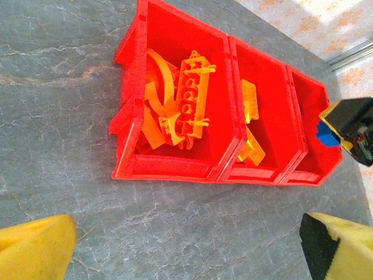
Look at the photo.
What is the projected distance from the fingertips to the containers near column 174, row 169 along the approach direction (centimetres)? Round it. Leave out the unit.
13

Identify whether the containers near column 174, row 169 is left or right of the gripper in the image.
left

